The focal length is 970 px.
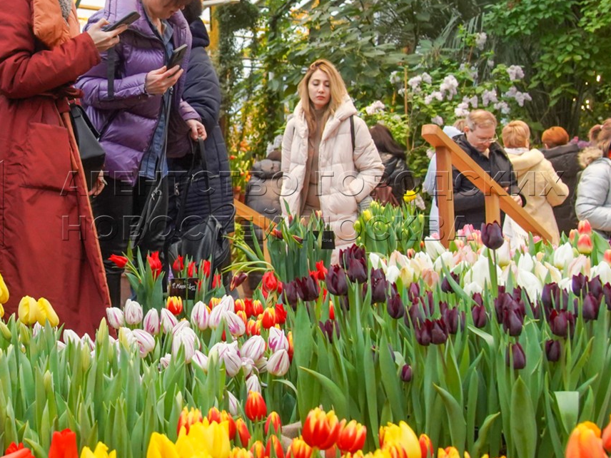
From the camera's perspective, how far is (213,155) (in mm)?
4134

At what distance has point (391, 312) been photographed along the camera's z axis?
6.14 feet

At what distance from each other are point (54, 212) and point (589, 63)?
29.0 ft

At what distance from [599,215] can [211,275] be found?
271 centimetres

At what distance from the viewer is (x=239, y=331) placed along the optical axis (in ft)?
6.09

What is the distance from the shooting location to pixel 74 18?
2.81 metres

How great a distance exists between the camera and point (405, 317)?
195 cm

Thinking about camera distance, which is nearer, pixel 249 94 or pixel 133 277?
pixel 133 277

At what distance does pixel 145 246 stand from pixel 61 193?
81 cm

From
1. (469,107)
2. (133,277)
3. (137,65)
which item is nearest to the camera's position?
(133,277)

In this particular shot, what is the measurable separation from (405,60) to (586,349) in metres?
8.49

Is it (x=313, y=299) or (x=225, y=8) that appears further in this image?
(x=225, y=8)

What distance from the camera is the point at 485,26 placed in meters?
10.9

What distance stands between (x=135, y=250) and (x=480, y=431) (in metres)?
2.04

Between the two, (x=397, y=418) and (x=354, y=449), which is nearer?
(x=354, y=449)

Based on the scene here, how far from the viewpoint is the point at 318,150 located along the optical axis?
4.76m

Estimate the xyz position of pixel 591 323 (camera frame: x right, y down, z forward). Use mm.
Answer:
(533, 177, 1890)

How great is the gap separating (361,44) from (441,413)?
874 centimetres

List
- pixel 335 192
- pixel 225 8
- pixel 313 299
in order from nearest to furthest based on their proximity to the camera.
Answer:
pixel 313 299 < pixel 335 192 < pixel 225 8

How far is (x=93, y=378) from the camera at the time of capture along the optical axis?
1491 mm

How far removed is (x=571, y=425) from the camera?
1.52 metres

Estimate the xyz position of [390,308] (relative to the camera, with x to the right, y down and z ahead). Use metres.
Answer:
(0.16, 0.15, 1.87)

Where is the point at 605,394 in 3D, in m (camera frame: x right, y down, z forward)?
(0.49, 0.27, 1.65)
